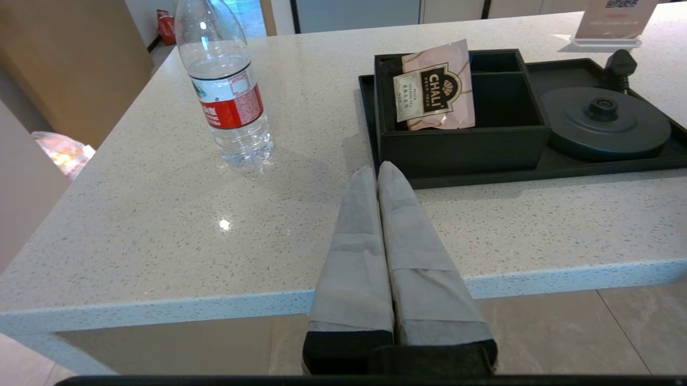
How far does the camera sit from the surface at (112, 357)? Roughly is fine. ~37cm.
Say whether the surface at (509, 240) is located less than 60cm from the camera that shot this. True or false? True.
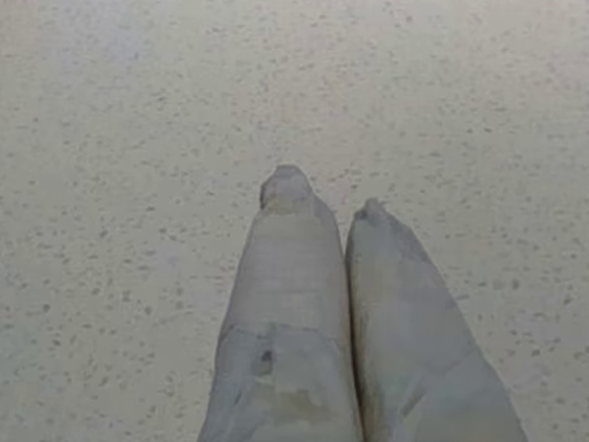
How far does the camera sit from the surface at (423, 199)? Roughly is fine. ~40cm.
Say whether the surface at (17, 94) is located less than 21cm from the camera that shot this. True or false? False.
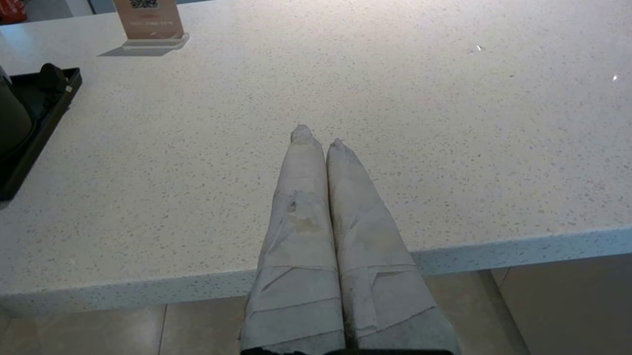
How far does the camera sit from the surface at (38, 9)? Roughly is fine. ~309cm.
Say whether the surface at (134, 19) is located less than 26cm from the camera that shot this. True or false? False.
